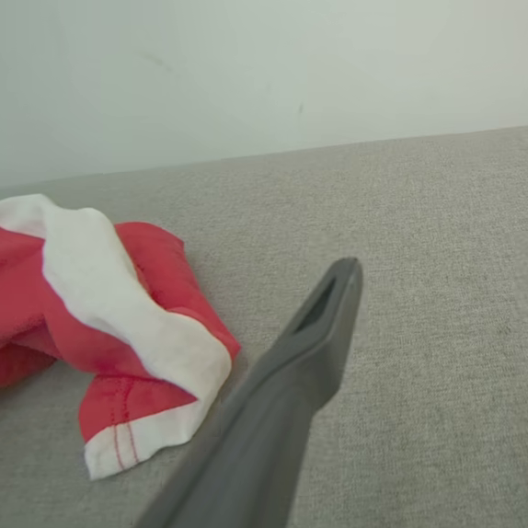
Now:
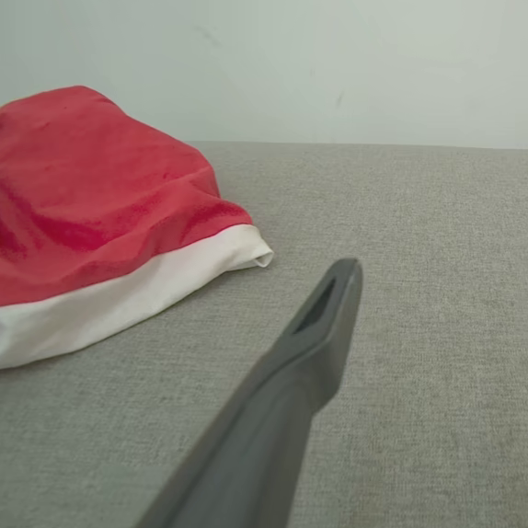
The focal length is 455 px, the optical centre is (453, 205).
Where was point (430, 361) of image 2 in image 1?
[410, 343]
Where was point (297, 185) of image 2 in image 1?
[264, 194]
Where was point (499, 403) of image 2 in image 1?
[479, 373]
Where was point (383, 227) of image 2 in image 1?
[353, 223]
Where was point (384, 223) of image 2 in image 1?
[354, 219]
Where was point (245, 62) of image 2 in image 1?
[201, 81]
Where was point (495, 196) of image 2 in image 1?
[462, 178]
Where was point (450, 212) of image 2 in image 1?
[418, 199]
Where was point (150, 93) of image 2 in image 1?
[110, 125]
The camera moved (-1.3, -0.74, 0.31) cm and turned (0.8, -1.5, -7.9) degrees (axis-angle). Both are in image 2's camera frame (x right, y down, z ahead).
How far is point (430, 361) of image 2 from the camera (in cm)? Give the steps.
In image 1: (410, 343)
Lens distortion: small
Corrected for the turn = (410, 343) rotated by (-0.8, 1.5, 7.9) degrees = (403, 343)
Parallax in x = 403 − 430 = -27 px
Pixels from centre = 403 − 453 = -50 px
Depth = (focal length × move right − pixels from centre × move ahead) ÷ parallax = (455 × (-1.3) − (-50) × 0.31) ÷ (-27) = (-591.5 − (-15.5)) ÷ (-27) = -576 ÷ (-27) = 21.3 cm
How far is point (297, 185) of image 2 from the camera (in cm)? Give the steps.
In image 1: (264, 194)
Lens distortion: small
Corrected for the turn = (264, 194) rotated by (-0.8, 1.5, 7.9) degrees = (281, 176)
Parallax in x = 281 − 297 = -16 px
Pixels from centre = 281 − 453 = -172 px
Depth = (focal length × move right − pixels from centre × move ahead) ÷ parallax = (455 × (-1.3) − (-172) × 0.31) ÷ (-16) = (-591.5 − (-53.32)) ÷ (-16) = -538.18 ÷ (-16) = 33.6 cm
